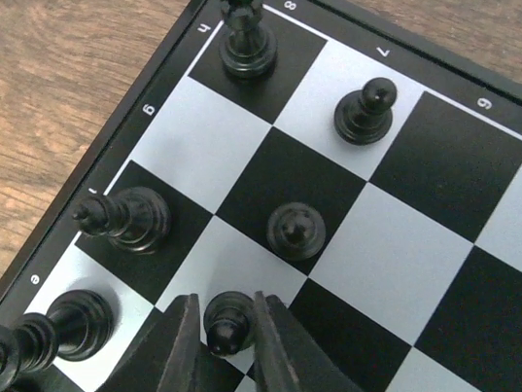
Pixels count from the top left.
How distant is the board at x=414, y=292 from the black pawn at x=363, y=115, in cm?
4.9
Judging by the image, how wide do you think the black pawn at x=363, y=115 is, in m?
0.014
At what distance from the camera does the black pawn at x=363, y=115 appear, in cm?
9.9
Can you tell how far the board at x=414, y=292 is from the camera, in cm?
10.0
